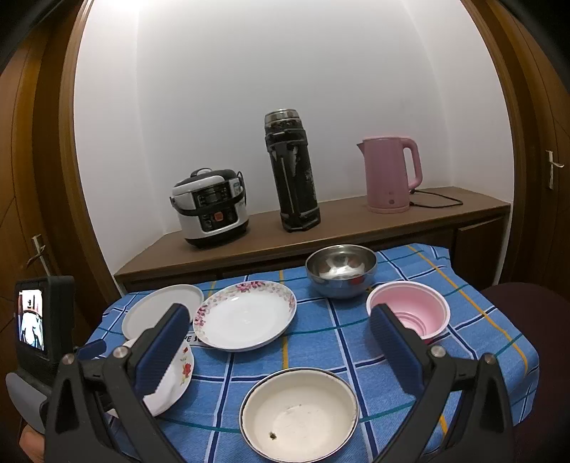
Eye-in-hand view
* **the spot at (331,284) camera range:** 32.9 centimetres
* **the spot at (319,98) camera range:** 72.8 centimetres
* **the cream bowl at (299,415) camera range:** 18.1 centimetres
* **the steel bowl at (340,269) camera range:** 40.8 centimetres
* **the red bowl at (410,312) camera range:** 27.3 centimetres
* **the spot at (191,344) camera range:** 31.4 centimetres
